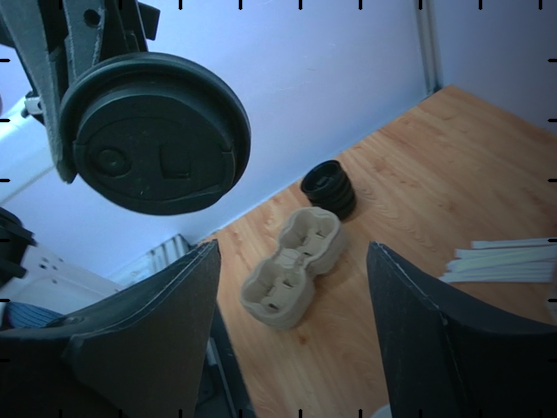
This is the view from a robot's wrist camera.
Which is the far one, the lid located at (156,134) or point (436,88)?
point (436,88)
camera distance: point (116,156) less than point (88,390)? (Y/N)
N
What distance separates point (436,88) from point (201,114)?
about 88.5 centimetres
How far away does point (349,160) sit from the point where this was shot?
about 84.3 centimetres
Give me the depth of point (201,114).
about 16.5 centimetres
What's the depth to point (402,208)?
about 70.3 centimetres
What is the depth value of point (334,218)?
about 63.7 centimetres
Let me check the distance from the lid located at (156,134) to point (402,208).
about 60.8 centimetres
